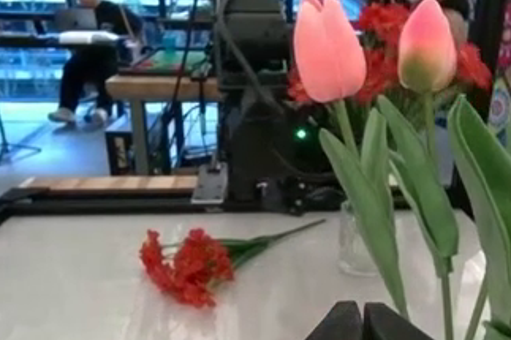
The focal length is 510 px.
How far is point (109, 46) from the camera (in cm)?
350.6
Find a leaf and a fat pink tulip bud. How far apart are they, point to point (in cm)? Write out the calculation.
Leaf: at (377, 228), depth ≈ 25.5 cm
Fat pink tulip bud: at (328, 45), depth ≈ 22.7 cm
Gap across the image ≈ 8.5 cm
Depth gap = 25.5 - 22.7 = 2.8 cm
Distance = √(gap across the image² + depth gap²) = √(8.5² + 2.8²) = 8.9 cm
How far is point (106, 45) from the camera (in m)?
3.48
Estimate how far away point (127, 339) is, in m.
0.51
